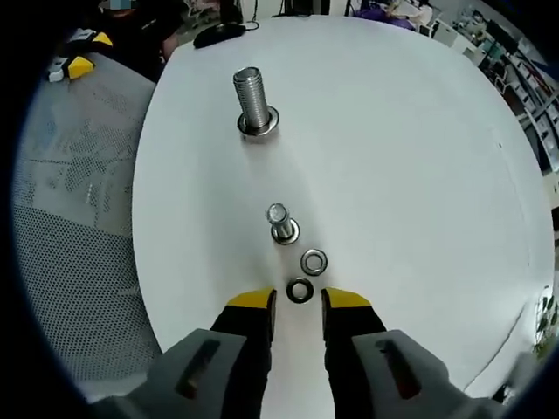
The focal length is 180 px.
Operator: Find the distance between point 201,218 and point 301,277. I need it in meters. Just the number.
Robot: 0.095
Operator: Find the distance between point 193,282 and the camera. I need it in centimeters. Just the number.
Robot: 13.0
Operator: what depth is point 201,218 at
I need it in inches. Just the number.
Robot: 5.7
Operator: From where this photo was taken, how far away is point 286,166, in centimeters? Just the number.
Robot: 15.2
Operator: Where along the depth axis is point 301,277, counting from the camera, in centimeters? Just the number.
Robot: 13.0
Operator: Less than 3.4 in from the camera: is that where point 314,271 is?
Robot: No.
